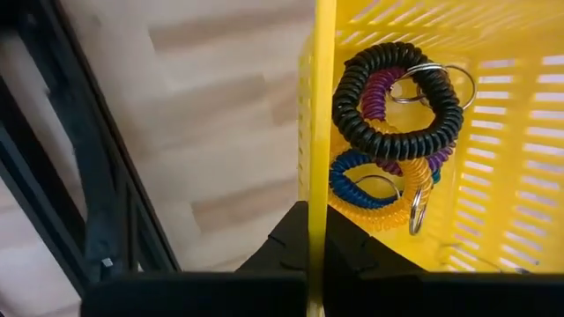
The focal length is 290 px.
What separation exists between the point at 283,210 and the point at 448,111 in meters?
0.152

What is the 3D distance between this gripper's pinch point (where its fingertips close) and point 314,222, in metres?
0.036

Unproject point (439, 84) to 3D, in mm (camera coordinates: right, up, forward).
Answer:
(88, 44, 161)

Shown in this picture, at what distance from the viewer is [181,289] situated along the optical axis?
3.5 cm

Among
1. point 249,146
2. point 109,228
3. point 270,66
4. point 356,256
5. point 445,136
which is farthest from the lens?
point 249,146

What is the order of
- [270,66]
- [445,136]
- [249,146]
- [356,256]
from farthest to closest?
1. [249,146]
2. [270,66]
3. [445,136]
4. [356,256]

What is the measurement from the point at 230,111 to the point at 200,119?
0.023m

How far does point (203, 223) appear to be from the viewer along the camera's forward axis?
249mm

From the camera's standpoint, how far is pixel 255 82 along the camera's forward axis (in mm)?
211

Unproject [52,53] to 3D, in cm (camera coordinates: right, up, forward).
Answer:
(-14.0, 6.5, 17.1)

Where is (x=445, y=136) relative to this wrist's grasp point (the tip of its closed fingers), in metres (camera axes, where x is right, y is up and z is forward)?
(0.076, 0.032, 0.042)

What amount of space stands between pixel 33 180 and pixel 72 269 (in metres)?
0.077

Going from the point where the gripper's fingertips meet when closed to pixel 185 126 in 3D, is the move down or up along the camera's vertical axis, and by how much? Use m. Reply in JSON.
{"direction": "up", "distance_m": 0.045}

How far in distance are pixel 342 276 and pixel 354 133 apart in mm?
94

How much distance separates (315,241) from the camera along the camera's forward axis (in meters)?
0.074

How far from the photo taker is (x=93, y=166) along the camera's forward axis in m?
0.191

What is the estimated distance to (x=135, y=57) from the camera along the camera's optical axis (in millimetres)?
194

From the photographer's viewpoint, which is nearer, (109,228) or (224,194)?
(109,228)

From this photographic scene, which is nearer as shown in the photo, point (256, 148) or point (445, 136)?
point (445, 136)

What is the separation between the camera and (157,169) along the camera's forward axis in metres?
0.225

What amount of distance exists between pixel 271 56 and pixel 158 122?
0.319 ft

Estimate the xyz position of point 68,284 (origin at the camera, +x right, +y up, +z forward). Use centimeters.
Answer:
(-18.4, -10.5, 24.0)

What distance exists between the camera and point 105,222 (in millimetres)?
182

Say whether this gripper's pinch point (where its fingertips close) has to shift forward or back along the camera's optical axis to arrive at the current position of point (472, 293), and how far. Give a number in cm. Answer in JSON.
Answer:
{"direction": "back", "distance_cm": 7.4}

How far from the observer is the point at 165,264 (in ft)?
0.791

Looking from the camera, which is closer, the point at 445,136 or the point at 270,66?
the point at 445,136

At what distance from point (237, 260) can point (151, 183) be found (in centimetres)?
10.6
